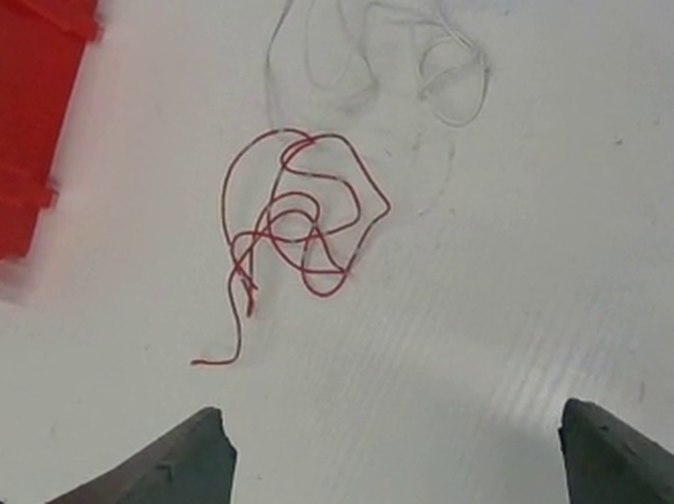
more remote of the spot at pixel (569, 110) and the spot at pixel (292, 35)	The spot at pixel (292, 35).
more remote of the spot at pixel (104, 330) and the spot at pixel (567, 37)	The spot at pixel (104, 330).
more remote of the spot at pixel (138, 181) and the spot at pixel (622, 61)	The spot at pixel (138, 181).
the spot at pixel (104, 330) distance from the spot at pixel (247, 424)	0.091 m.
